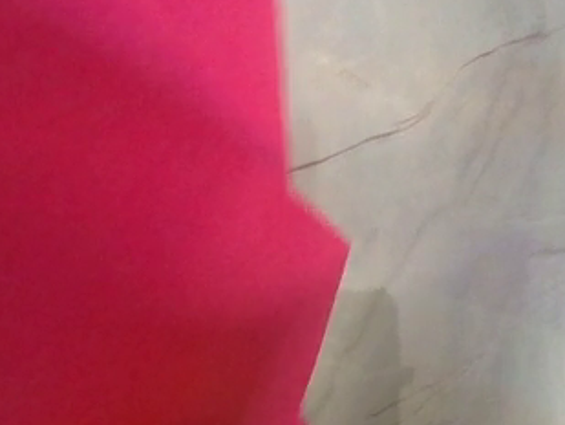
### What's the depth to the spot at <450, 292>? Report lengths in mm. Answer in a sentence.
The camera sees the spot at <450, 292> at a depth of 133 mm.

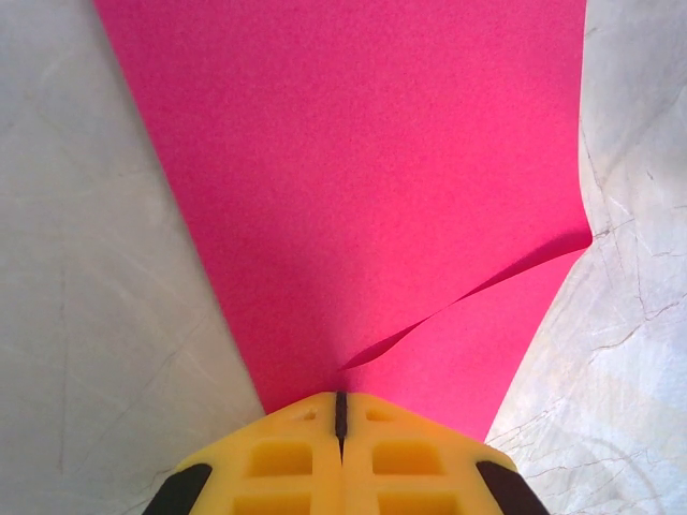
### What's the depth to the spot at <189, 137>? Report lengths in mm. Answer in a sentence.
The camera sees the spot at <189, 137> at a depth of 63 mm.

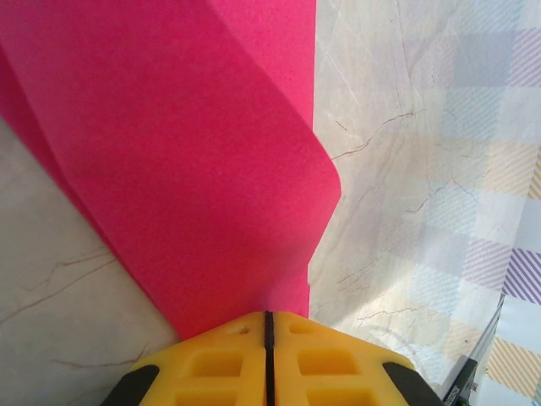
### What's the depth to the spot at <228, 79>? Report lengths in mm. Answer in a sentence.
The camera sees the spot at <228, 79> at a depth of 67 mm.

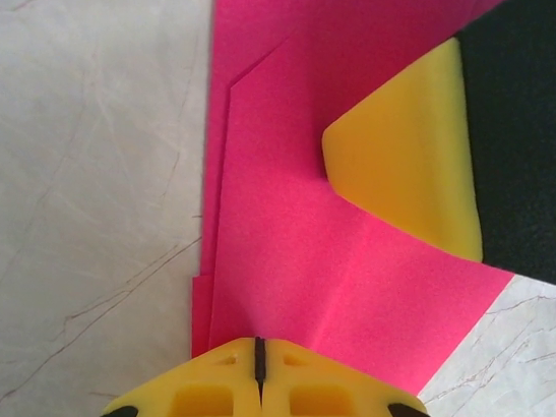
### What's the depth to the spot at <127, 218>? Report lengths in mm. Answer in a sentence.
The camera sees the spot at <127, 218> at a depth of 78 mm.

